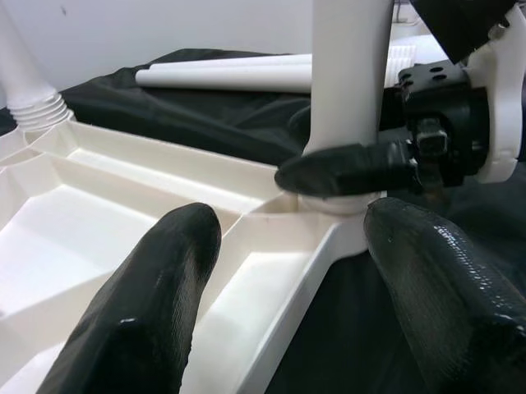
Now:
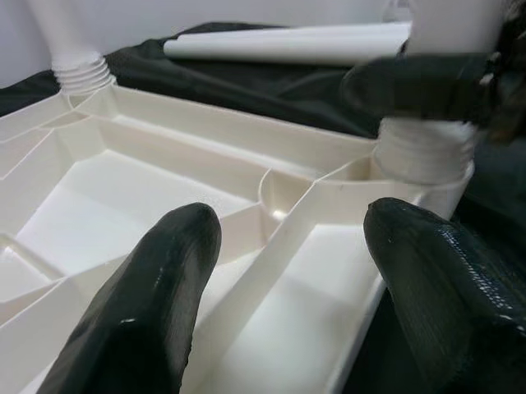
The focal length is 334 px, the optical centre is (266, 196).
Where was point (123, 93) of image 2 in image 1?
[80, 128]
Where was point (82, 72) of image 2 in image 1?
[40, 107]
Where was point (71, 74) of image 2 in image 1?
[26, 112]
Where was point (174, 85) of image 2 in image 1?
[136, 117]
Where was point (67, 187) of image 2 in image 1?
[16, 226]
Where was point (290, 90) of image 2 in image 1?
[251, 119]
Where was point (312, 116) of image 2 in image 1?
[268, 145]
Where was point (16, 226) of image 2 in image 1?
out of view
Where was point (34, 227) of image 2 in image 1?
out of view
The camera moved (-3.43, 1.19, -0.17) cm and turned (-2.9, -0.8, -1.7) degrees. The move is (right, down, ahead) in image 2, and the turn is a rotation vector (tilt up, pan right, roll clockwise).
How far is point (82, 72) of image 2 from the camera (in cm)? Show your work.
In image 1: (40, 107)
Lens distortion: small
With the camera's turn undone = (40, 107) rotated by (2.9, 0.8, 1.7) degrees = (46, 83)
Disparity in x = 46 − 82 = -36 px
Pixels from centre = 46 − 266 = -220 px
Depth = (focal length × move right − pixels from centre × move ahead) ÷ disparity = (334 × (-3.43) − (-220) × (-0.17)) ÷ (-36) = (-1145.62 − 37.4) ÷ (-36) = -1183.02 ÷ (-36) = 32.9 cm
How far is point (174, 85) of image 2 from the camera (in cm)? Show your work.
In image 1: (136, 117)
Lens distortion: small
With the camera's turn undone = (136, 117) rotated by (2.9, 0.8, 1.7) degrees = (142, 96)
Disparity in x = 142 − 174 = -32 px
Pixels from centre = 142 − 266 = -124 px
Depth = (focal length × move right − pixels from centre × move ahead) ÷ disparity = (334 × (-3.43) − (-124) × (-0.17)) ÷ (-32) = (-1145.62 − 21.08) ÷ (-32) = -1166.7 ÷ (-32) = 36.5 cm
